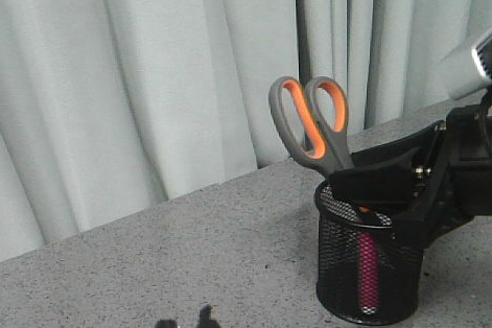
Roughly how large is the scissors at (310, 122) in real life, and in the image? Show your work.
Physical span ≈ 6.7 cm
Edge pixels: (306, 84), (315, 169)
Span in pixels = √((315 − 306)² + (169 − 84)²) = 85 px
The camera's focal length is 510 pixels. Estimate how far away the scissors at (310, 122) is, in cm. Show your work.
Depth = focal length × physical span / span in pixels = 510 × 6.7 / 85 = 40.2 cm
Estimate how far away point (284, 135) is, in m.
0.381
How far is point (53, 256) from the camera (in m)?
0.543
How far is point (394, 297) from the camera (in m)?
0.398
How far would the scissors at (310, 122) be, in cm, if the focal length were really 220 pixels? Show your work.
Depth = focal length × physical span / span in pixels = 220 × 6.7 / 85 = 17.3 cm
